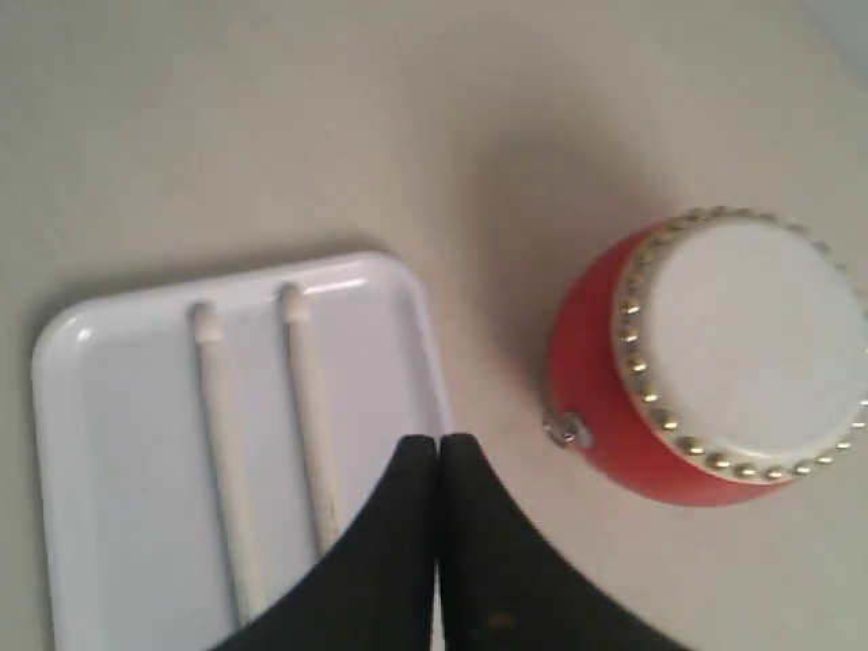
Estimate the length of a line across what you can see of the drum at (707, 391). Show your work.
True size ≈ 13.3 cm
Opposite edges: (707, 208), (707, 506)
Size in the image = 506 - 208 = 298 px
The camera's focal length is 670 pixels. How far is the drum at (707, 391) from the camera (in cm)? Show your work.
Distance = focal length × true size / size in the image = 670 × 13.3 / 298 = 29.9 cm
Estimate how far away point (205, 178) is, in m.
0.37
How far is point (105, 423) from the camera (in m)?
0.33
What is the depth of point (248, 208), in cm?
37.0
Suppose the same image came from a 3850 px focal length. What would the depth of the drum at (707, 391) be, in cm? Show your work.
Distance = focal length × true size / size in the image = 3850 × 13.3 / 298 = 171.8 cm
